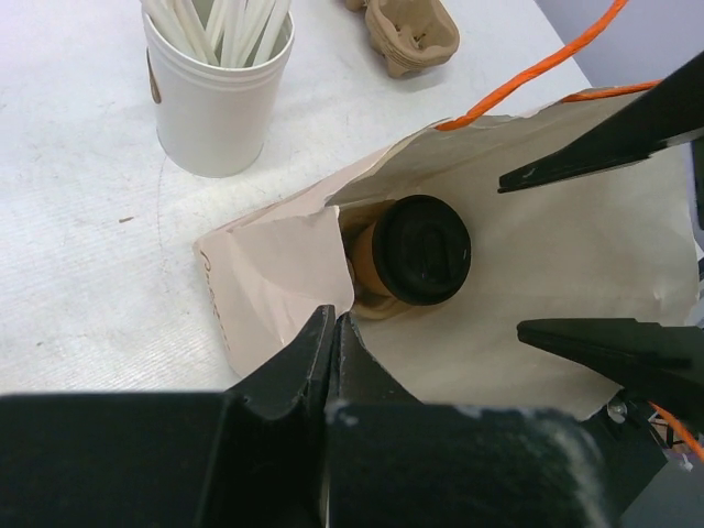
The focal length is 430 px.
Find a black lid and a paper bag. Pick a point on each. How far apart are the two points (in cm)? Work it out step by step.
Black lid: at (421, 248), depth ≈ 31.1 cm
Paper bag: at (597, 244), depth ≈ 25.7 cm
Gap in the image plane ≈ 9.7 cm
Depth gap = 31.1 − 25.7 = 5.4 cm
Straight-line distance = √(gap in the image plane² + depth gap²) = √(9.7² + 5.4²) = 11.1 cm
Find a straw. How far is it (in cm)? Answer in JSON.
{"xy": [272, 30], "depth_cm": 32.7}
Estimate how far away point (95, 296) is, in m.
0.365
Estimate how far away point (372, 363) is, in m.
0.096
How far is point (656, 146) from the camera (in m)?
0.146
